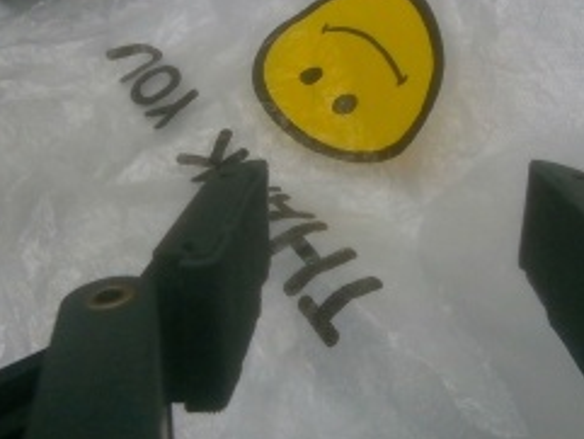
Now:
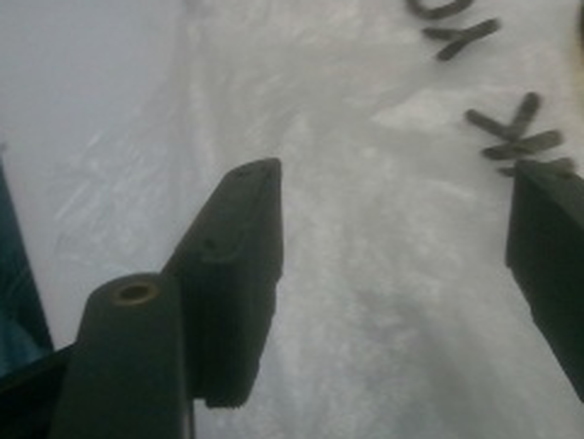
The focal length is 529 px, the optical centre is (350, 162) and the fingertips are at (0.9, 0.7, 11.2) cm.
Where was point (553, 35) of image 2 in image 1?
[236, 88]
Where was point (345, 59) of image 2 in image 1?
[84, 149]
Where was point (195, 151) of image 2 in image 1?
out of view
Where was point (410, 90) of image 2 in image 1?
[135, 155]
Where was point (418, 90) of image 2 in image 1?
[140, 153]
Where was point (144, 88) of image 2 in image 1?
out of view
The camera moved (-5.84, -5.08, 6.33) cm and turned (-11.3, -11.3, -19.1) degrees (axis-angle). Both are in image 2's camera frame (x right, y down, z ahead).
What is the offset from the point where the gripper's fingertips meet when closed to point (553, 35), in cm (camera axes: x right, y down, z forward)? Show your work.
Same point in image 1: (236, 88)
Lens distortion: small
Without the rotation = (236, 88) rotated by (11.3, 11.3, 19.1) degrees = (386, -37)
Disparity in x = 386 - 553 = -167 px
Pixels from centre = 386 - 350 = 36 px
Depth = (focal length · move right - pixels from centre · move ahead) / disparity = (529 · (-5.84) - 36 · 6.33) / (-167) = (-3089.36 - 227.88) / (-167) = -3317.24 / (-167) = 19.9 cm
Right of the camera = (x - centre x) · depth / focal length = (553 - 350) · 19.9 / 529 = 7.6 cm
Down from the camera = (y - centre y) · depth / focal length = (35 - 162) · 19.9 / 529 = -4.8 cm
From the fingertips = (right, down, depth) - fingertips = (7.6, -4.8, 19.9) - (0.9, 0.7, 11.2) = (6.7, -5.5, 8.7) cm
Between the fingers? no
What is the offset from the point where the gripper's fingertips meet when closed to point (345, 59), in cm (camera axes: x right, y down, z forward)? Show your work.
Same point in image 1: (84, 149)
Lens distortion: small
Without the rotation = (84, 149) rotated by (11.3, 11.3, 19.1) degrees = (230, -18)
Disparity in x = 230 - 345 = -115 px
Pixels from centre = 230 - 350 = -120 px
Depth = (focal length · move right - pixels from centre · move ahead) / disparity = (529 · (-5.84) - (-120) · 6.33) / (-115) = (-3089.36 - (-759.6)) / (-115) = -2329.76 / (-115) = 20.3 cm
Right of the camera = (x - centre x) · depth / focal length = (345 - 350) · 20.3 / 529 = -0.2 cm
Down from the camera = (y - centre y) · depth / focal length = (59 - 162) · 20.3 / 529 = -4.0 cm
From the fingertips = (right, down, depth) - fingertips = (-0.2, -4.0, 20.3) - (0.9, 0.7, 11.2) = (-1.1, -4.7, 9.1) cm
Between the fingers? no
